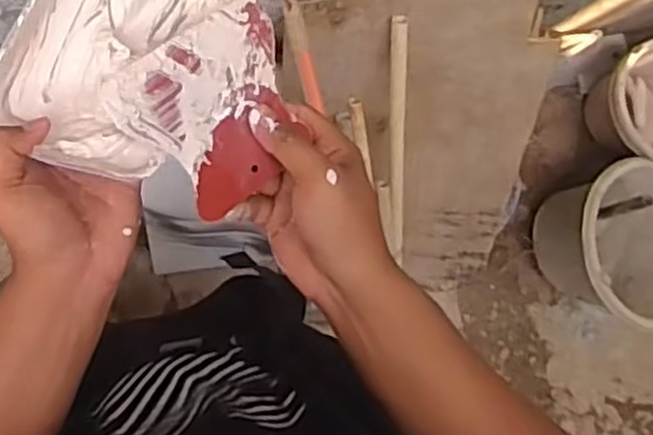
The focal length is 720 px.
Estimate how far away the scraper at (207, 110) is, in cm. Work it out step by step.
Edges: (110, 117), (269, 20)
Physical size ≈ 11.5 cm
Size in the image = sqrt((269 - 110)^2 + (117 - 20)^2) = 186 px
Depth = focal length * physical size / size in the image = 720 * 11.5 / 186 = 44.5 cm
